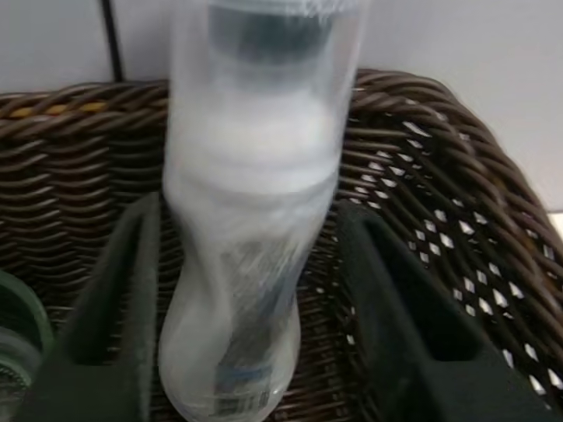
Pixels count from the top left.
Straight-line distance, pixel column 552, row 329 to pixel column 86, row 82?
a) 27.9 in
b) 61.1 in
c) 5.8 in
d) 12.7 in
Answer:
c
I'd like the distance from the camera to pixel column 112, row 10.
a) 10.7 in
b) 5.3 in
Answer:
b
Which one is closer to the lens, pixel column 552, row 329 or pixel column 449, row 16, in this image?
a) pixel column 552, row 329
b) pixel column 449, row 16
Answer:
a
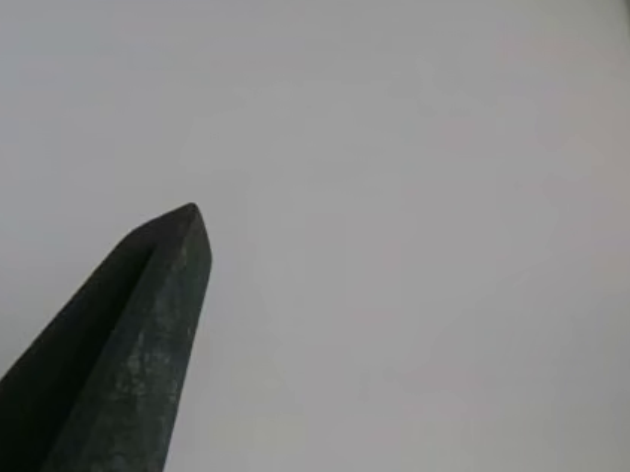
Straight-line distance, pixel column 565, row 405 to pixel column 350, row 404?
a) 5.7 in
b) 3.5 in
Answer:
b
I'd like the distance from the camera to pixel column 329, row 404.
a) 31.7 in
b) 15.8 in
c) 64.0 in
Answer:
b
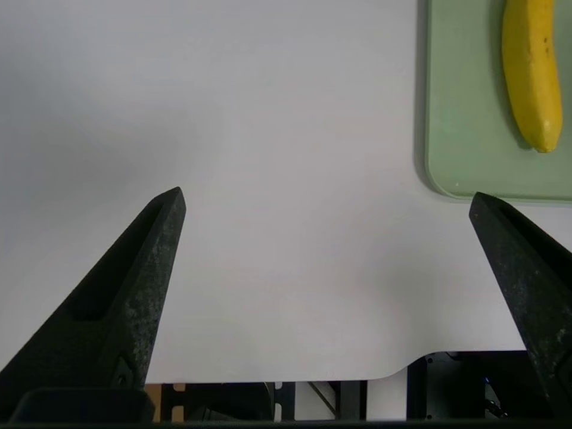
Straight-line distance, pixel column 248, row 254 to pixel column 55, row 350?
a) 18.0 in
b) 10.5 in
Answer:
b
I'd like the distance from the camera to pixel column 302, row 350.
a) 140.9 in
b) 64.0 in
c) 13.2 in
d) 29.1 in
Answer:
c
